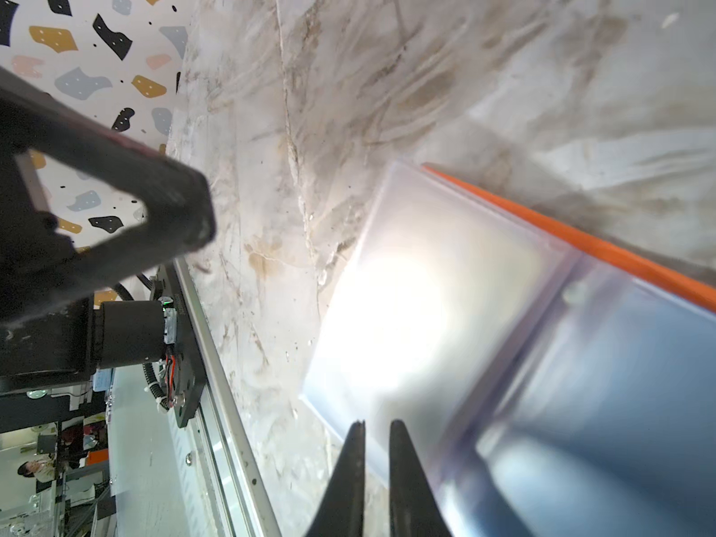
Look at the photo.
Q: Distance of the spot at (642, 260) from the lens?
A: 7.0 cm
Q: Assess if the spot at (598, 108) is at a larger distance from the camera than the spot at (108, 330). Reply YES or NO.
A: NO
Q: The spot at (224, 116) or the spot at (710, 86): which one is farther away from the camera?
A: the spot at (224, 116)
